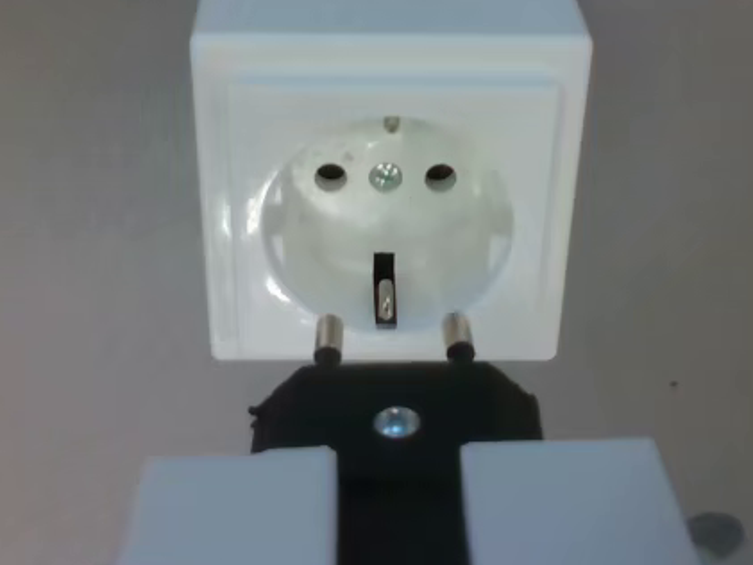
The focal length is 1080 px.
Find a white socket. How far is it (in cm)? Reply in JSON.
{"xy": [390, 90], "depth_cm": 15.9}
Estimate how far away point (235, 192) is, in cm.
16.8
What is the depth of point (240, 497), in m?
0.102
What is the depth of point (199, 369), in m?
0.246
